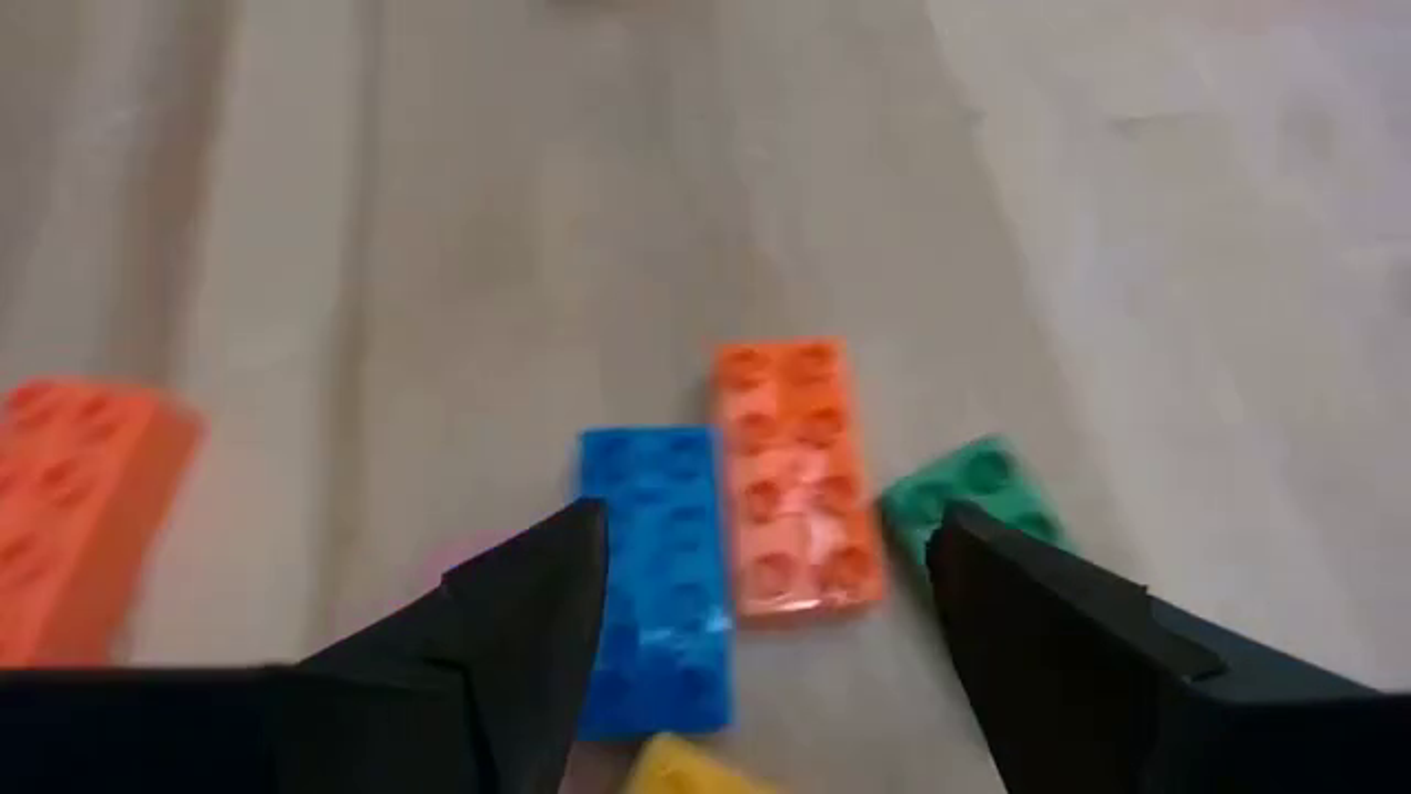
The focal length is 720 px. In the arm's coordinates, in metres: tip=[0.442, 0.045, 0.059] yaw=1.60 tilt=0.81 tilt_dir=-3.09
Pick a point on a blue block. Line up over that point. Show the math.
Blue block: at (658, 687)
Spot straight below the gripper: (761, 584)
Error right in the image ≈ -0.021 m
Error up in the image ≈ -0.019 m
Image right, in the arm's axes = (cos(yaw), sin(yaw)) = (cos(1.60), sin(1.60)) = (-0.029, 1.000)
Image up, in the arm's axes = (-sin(yaw), cos(yaw)) = (-1.000, -0.029)
Move = error right · image right + error up · image up = -0.021 · (-0.029, 1.000) + (-0.019) · (-1.000, -0.029) = (0.020, -0.020) m
Target = tip + move = (0.442, 0.045) + (0.020, -0.020) = (0.462, 0.025) m
Length of the move = √(0.020² + (-0.020)²) = 0.028 m
Lined up before the move (within 0.02 m)? 0.028 ≥ 0.02, so no
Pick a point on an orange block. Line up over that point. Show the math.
Orange block: at (805, 541)
Spot straight below the gripper: (761, 584)
Error right in the image ≈ 0.010 m
Error up in the image ≈ 0.010 m
Image right, in the arm's axes = (cos(yaw), sin(yaw)) = (cos(1.60), sin(1.60)) = (-0.029, 1.000)
Image up, in the arm's axes = (-sin(yaw), cos(yaw)) = (-1.000, -0.029)
Move = error right · image right + error up · image up = 0.010 · (-0.029, 1.000) + 0.010 · (-1.000, -0.029) = (-0.010, 0.010) m
Target = tip + move = (0.442, 0.045) + (-0.010, 0.010) = (0.432, 0.055) m
Length of the move = √((-0.010)² + 0.010²) = 0.014 m
Lined up before the move (within 0.02 m)? 0.014 < 0.02, so yes
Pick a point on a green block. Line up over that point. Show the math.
Green block: at (977, 475)
Spot straight below the gripper: (761, 584)
Error right in the image ≈ 0.050 m
Error up in the image ≈ 0.026 m
Image right, in the arm's axes = (cos(yaw), sin(yaw)) = (cos(1.60), sin(1.60)) = (-0.029, 1.000)
Image up, in the arm's axes = (-sin(yaw), cos(yaw)) = (-1.000, -0.029)
Move = error right · image right + error up · image up = 0.050 · (-0.029, 1.000) + 0.026 · (-1.000, -0.029) = (-0.027, 0.049) m
Target = tip + move = (0.442, 0.045) + (-0.027, 0.049) = (0.415, 0.094) m
Length of the move = √((-0.027)² + 0.049²) = 0.056 m
Lined up before the move (within 0.02 m)? 0.056 ≥ 0.02, so no
